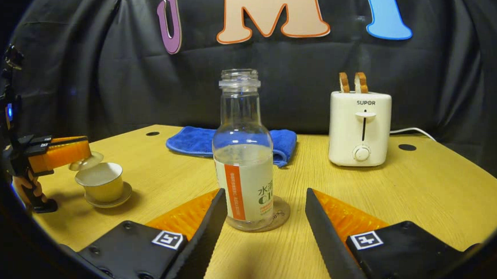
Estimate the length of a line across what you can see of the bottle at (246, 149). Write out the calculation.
Actual size ≈ 5.7 cm
Endpoints: (213, 157), (273, 144)
Size in pixels = sqrt((273 - 213)^2 + (157 - 144)^2) = 61 px
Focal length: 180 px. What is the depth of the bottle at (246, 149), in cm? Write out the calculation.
Distance from the camera = focal length * actual size / size in pixels = 180 * 5.7 / 61 = 16.8 cm
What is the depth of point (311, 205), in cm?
12.4
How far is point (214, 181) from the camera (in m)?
0.30
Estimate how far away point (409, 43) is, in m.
0.41
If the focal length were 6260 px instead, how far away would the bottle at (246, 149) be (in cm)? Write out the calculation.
Distance from the camera = focal length * actual size / size in pixels = 6260 * 5.7 / 61 = 585.0 cm
